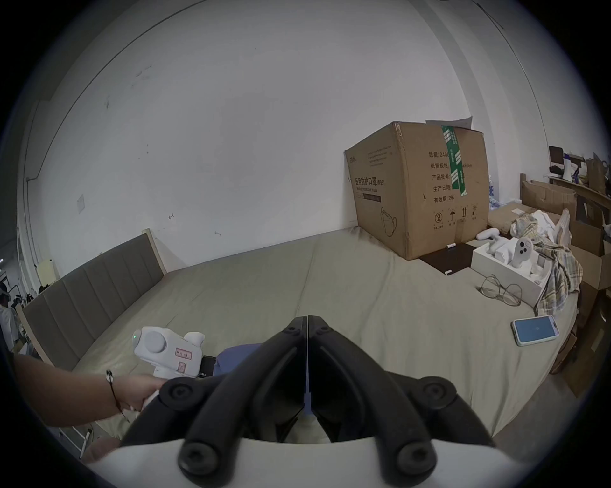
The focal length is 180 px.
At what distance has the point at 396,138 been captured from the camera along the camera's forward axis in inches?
18.77

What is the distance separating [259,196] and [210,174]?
1.188 feet

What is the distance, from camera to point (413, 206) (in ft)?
1.775

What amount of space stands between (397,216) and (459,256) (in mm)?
294

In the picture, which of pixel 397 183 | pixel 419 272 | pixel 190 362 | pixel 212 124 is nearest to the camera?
pixel 190 362

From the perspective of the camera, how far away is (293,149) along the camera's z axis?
3.307 feet

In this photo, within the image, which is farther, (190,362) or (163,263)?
(163,263)

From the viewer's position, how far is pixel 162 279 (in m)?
1.013

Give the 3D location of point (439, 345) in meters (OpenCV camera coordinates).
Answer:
(0.270, 0.205, 0.258)

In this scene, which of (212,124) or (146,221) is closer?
(212,124)

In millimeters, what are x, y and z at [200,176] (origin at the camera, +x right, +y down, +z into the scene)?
(-685, -440, 998)

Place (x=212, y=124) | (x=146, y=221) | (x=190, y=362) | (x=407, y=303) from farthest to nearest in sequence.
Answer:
(x=146, y=221) → (x=212, y=124) → (x=407, y=303) → (x=190, y=362)

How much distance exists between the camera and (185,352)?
0.795 ft

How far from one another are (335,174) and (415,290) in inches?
33.95

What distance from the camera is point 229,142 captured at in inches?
37.57

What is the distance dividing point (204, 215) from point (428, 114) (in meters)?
1.848

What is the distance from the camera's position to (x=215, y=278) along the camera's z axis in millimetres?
837

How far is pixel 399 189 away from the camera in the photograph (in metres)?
0.562

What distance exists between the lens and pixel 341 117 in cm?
96.1

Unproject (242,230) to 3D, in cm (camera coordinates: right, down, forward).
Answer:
(-41.0, -9.1, 113.3)

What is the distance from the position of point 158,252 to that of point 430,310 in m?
1.653

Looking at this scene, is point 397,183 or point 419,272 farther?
point 397,183

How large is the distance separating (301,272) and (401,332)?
44.7 centimetres
